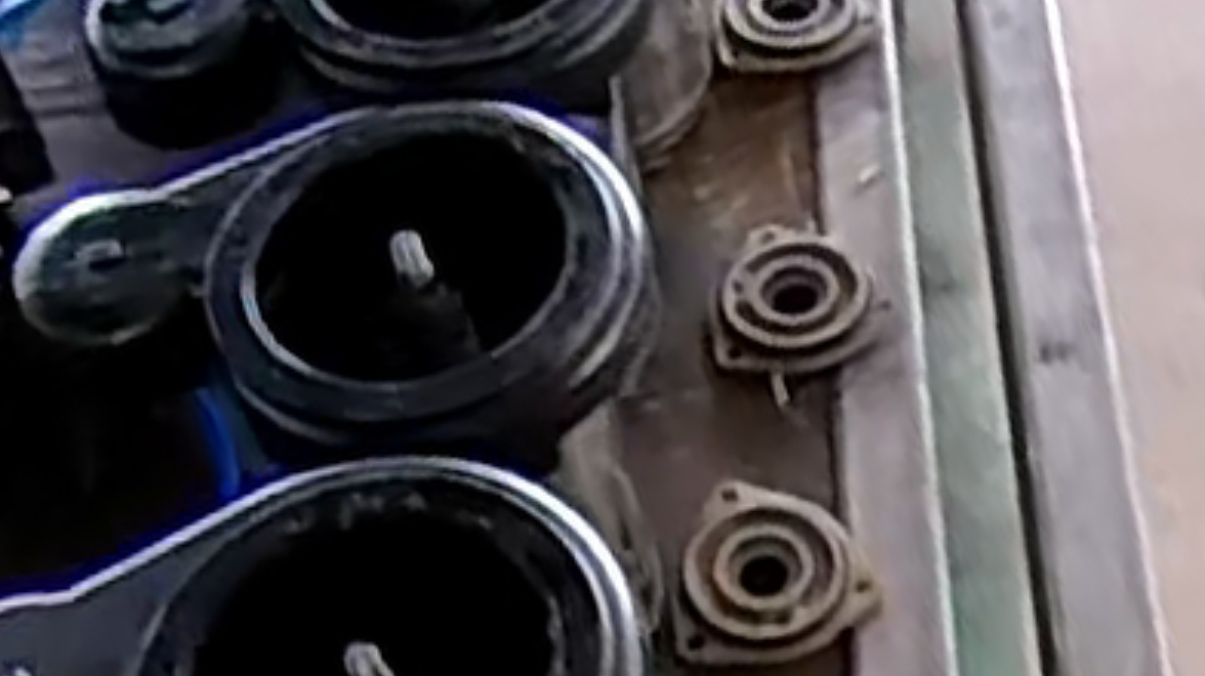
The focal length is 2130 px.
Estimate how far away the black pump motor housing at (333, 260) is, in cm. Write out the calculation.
Endpoints: (14, 264), (657, 292)
Real size ≈ 17.6 cm
Size in pixels = √((657 − 14)² + (292 − 264)²) = 644 px
Depth = focal length × real size / size in pixels = 2130 × 17.6 / 644 = 58.2 cm
